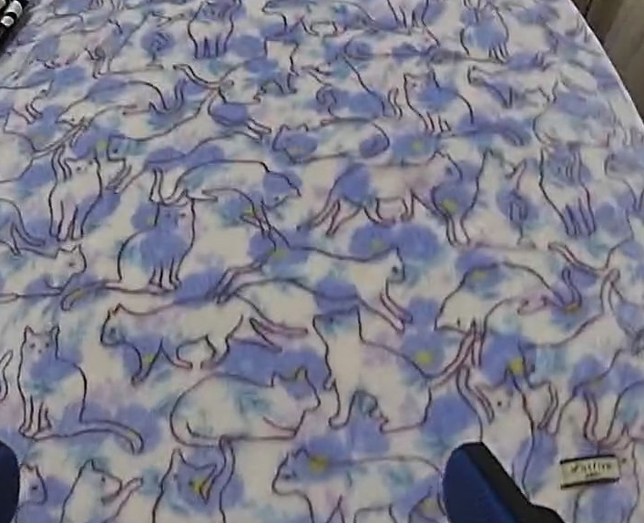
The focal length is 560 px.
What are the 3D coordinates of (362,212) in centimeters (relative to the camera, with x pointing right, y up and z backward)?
(3.8, 4.6, -52.8)

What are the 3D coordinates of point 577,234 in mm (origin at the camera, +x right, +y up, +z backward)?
(260, 29, -525)

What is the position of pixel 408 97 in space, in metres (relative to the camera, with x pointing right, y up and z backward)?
(0.100, 0.182, -0.606)

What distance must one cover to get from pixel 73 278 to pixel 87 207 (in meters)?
0.08

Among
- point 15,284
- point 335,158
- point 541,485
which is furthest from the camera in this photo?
point 335,158

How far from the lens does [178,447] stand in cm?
40.9

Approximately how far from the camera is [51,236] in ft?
1.65

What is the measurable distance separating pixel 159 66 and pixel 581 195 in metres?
0.50

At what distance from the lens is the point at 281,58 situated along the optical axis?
639mm

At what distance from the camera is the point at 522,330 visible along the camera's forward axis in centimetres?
47.0

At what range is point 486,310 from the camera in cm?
48.1

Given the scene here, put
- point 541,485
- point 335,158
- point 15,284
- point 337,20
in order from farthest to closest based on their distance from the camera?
1. point 337,20
2. point 335,158
3. point 15,284
4. point 541,485

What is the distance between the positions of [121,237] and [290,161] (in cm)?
18.3

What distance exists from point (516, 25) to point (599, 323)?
0.42 metres

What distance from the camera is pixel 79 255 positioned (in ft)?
1.62

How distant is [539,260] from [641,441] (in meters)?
0.20

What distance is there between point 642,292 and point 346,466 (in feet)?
1.11

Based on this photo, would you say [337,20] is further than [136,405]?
Yes

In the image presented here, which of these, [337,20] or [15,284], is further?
[337,20]

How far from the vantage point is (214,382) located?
43.6 cm

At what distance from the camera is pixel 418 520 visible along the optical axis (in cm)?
39.3

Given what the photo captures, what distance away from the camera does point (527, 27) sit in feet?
2.23

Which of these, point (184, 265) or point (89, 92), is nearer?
point (184, 265)
